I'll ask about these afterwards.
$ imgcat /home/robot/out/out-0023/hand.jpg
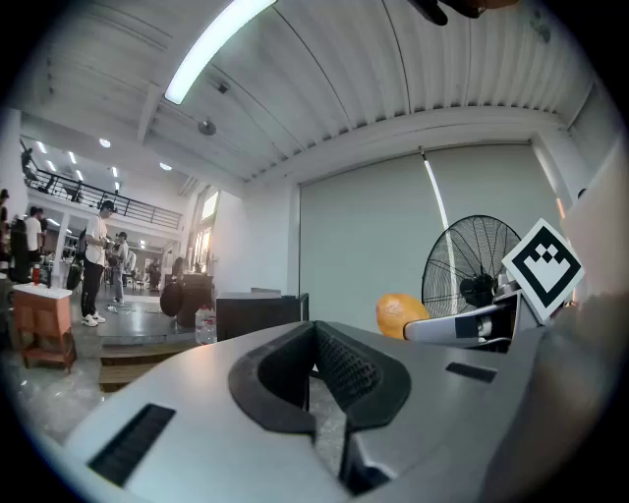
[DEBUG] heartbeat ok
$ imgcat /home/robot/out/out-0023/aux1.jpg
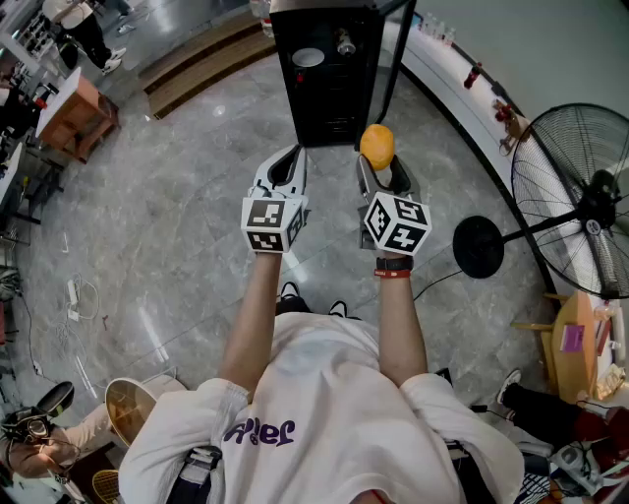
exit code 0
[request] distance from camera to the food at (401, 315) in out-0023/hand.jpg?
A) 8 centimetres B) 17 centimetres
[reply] B) 17 centimetres
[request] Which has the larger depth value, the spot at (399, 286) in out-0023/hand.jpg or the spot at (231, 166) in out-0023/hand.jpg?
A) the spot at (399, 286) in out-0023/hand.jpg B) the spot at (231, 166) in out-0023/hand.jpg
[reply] B) the spot at (231, 166) in out-0023/hand.jpg
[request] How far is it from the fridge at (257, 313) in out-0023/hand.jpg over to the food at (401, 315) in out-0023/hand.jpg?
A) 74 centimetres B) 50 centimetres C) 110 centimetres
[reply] A) 74 centimetres
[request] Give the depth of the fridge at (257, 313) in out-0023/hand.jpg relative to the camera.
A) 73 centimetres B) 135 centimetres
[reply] A) 73 centimetres
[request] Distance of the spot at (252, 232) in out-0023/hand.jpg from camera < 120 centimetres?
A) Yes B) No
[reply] B) No
